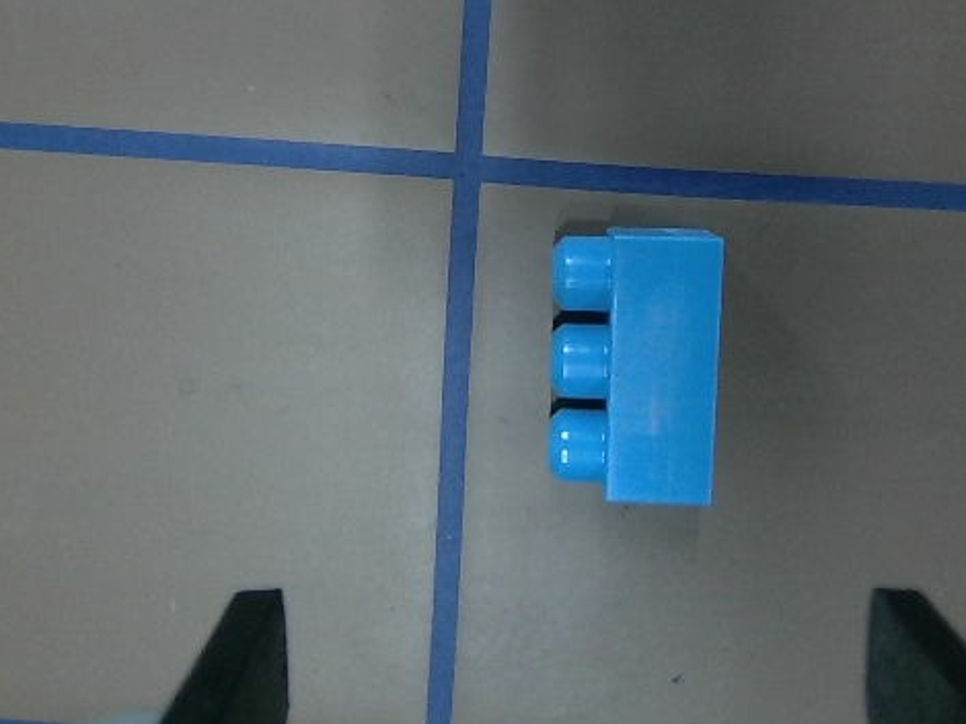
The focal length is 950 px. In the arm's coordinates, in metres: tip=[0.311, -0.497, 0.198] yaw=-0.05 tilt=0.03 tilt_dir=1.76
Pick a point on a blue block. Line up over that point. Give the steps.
Blue block: at (638, 391)
Going straight down, the gripper lands at: (551, 381)
Error right in the image: about 0.029 m
Error up in the image: about -0.003 m
Image right, in the arm's axes = (cos(yaw), sin(yaw)) = (cos(-0.05), sin(-0.05)) = (0.999, -0.050)
Image up, in the arm's axes = (-sin(yaw), cos(yaw)) = (0.050, 0.999)
Move = error right * image right + error up * image up = 0.029 * (0.999, -0.050) + (-0.003) * (0.050, 0.999) = (0.029, -0.004) m
Goal = tip + move = (0.311, -0.497) + (0.029, -0.004) = (0.340, -0.501) m
Length of the move = sqrt(0.029^2 + (-0.004)^2) = 0.029 m
Lined up to begin with (within 0.02 m)? 0.029 >= 0.02, so no
